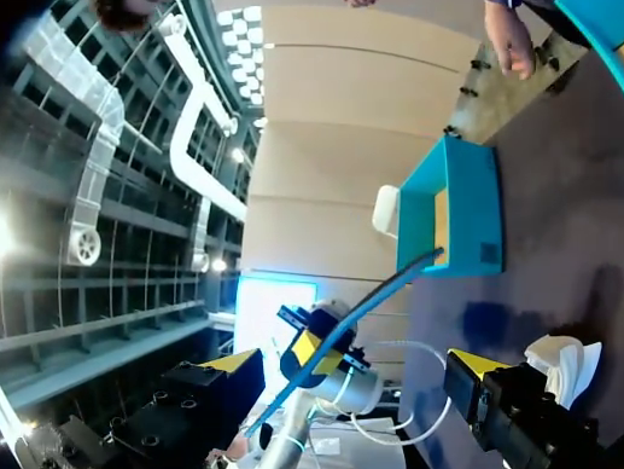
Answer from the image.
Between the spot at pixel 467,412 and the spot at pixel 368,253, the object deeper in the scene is the spot at pixel 368,253.
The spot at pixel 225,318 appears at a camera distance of 19.5 ft.
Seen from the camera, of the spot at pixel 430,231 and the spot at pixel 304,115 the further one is the spot at pixel 304,115.
